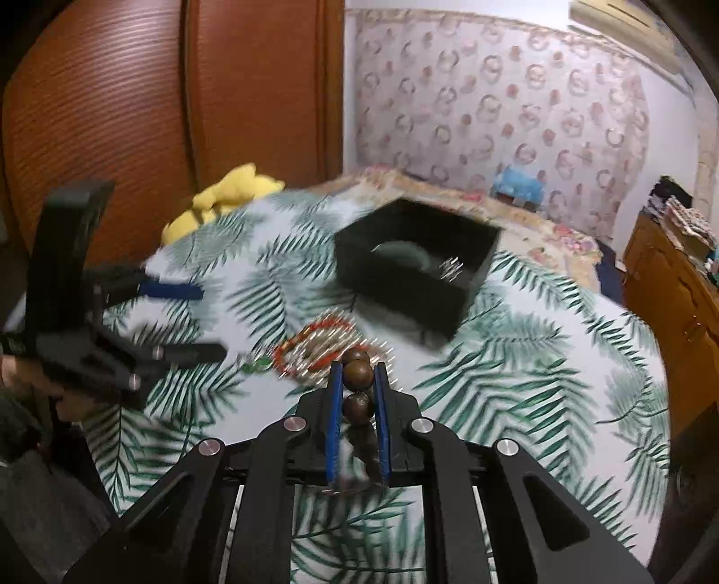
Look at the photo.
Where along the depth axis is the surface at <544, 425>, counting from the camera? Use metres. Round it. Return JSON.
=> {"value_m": 0.16}
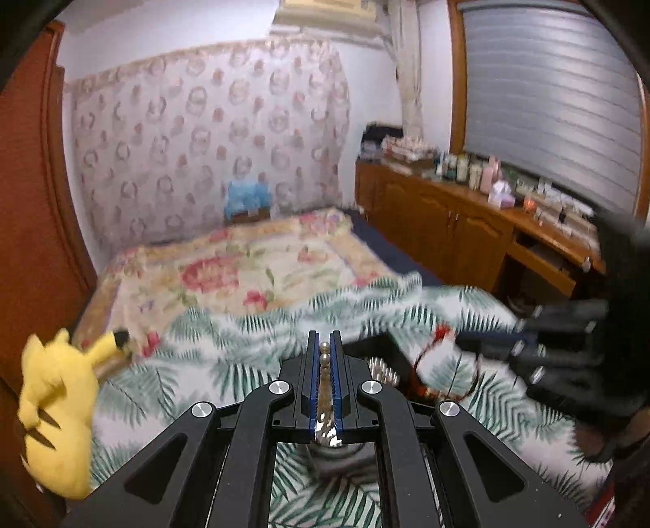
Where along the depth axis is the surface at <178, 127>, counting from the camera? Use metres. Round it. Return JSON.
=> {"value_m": 1.36}
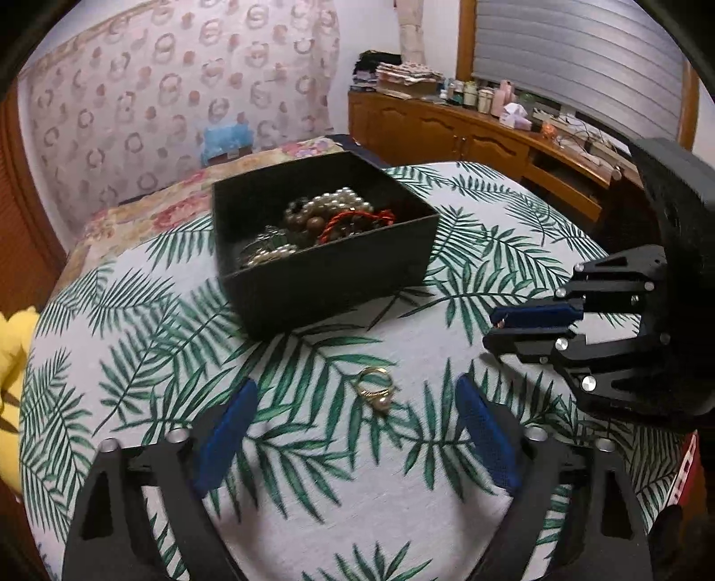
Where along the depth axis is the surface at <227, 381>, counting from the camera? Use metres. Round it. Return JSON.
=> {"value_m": 0.14}
